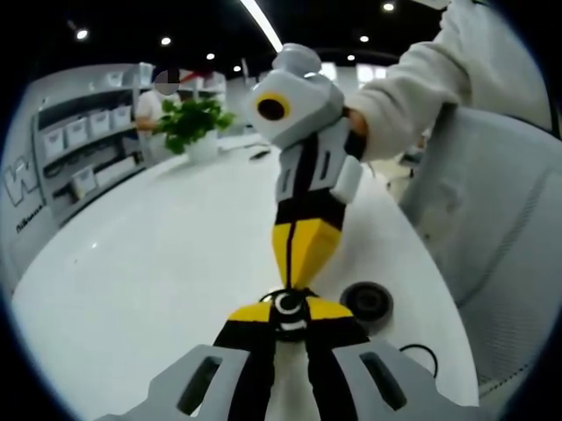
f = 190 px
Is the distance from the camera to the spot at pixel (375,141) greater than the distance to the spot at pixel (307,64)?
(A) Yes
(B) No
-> A
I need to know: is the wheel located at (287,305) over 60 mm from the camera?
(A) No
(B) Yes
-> B
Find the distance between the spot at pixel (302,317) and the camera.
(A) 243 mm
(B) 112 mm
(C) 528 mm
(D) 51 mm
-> B
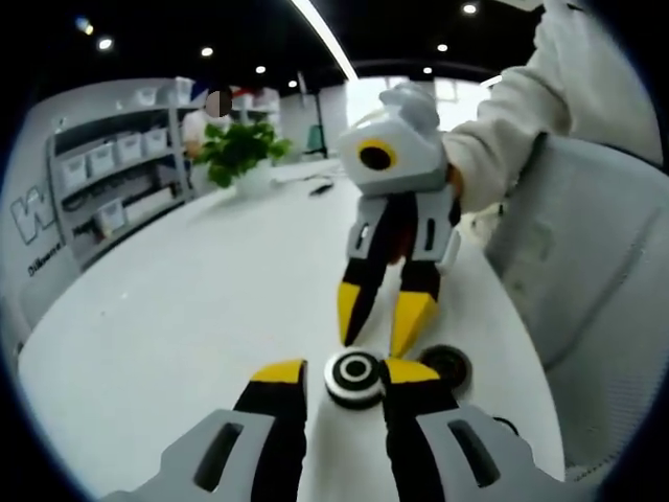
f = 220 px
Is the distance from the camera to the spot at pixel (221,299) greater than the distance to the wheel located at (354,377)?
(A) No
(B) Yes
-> B
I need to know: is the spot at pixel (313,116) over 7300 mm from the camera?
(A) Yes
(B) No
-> B
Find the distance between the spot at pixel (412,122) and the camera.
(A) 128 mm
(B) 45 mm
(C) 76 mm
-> A
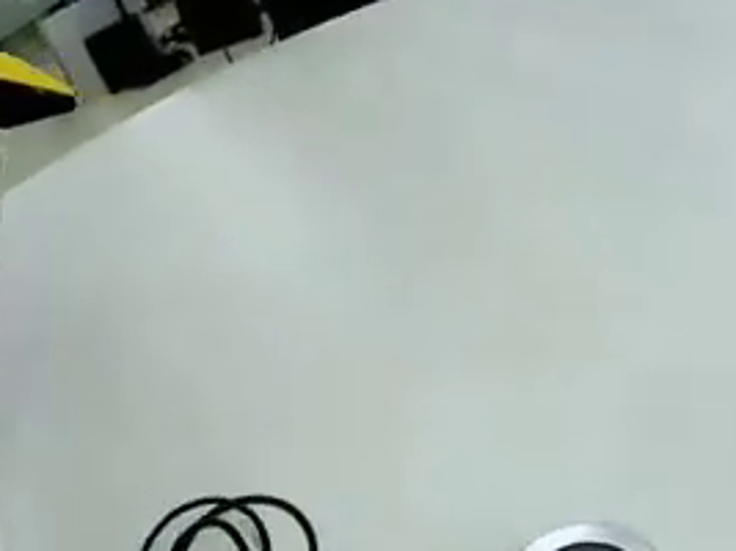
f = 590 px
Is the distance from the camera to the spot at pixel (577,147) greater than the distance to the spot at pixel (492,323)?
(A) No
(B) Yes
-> B
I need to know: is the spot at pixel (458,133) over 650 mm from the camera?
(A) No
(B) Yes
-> A
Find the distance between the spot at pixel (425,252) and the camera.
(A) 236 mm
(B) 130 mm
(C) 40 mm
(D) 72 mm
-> A
